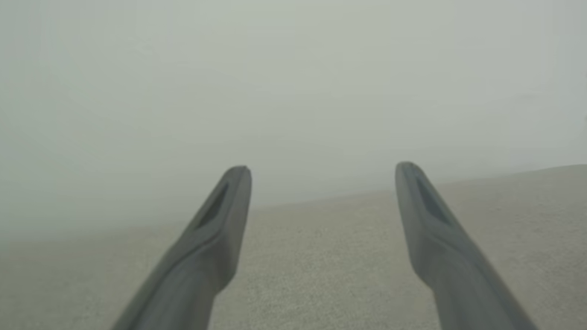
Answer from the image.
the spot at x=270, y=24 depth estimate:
49.5 centimeters
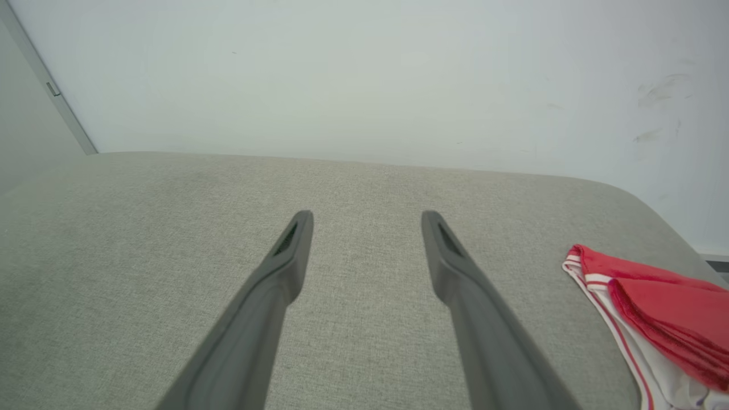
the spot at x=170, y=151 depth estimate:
78.0 centimeters
